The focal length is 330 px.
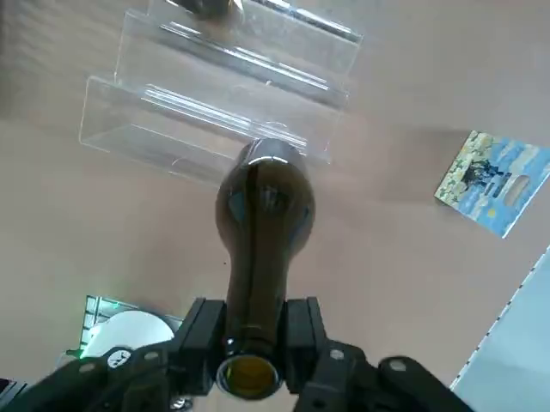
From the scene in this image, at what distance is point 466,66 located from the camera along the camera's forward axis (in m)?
0.493

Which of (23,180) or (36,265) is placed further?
(36,265)

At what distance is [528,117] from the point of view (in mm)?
519

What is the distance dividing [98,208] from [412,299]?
59.7 centimetres

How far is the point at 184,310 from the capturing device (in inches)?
25.14

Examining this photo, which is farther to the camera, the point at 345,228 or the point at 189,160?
the point at 345,228

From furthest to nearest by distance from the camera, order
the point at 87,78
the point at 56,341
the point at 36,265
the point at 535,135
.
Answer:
the point at 56,341, the point at 36,265, the point at 535,135, the point at 87,78

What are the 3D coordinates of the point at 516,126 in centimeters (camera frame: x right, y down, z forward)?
(37.9, -13.2, 52.4)

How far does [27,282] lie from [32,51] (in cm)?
40.8

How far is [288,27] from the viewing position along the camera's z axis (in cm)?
47.3

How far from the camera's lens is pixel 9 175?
21.47 inches

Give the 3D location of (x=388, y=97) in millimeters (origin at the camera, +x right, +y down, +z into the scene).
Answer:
(171, -172, 508)

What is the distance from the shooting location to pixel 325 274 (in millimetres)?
614

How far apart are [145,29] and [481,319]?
2.571 feet

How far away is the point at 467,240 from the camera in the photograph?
593 mm

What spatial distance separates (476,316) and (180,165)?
0.629 metres

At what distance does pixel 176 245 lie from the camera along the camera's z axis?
59.2cm

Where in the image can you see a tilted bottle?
(265, 207)
